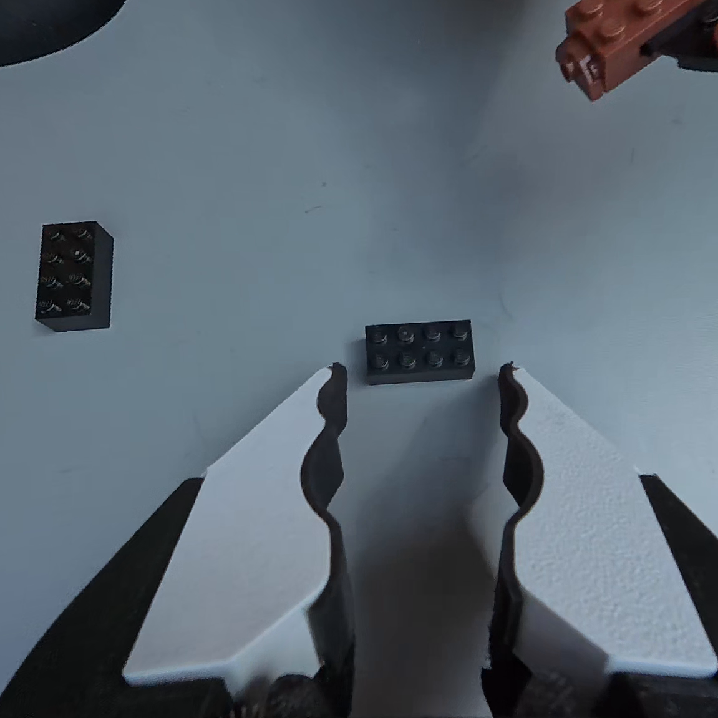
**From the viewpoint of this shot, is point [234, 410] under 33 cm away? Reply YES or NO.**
YES

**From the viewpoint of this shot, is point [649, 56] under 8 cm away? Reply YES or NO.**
NO

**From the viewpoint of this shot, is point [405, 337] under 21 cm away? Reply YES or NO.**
YES

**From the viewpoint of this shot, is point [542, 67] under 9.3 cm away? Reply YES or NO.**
NO

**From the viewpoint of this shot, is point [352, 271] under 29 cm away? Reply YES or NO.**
YES

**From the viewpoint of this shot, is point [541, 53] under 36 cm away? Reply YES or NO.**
YES

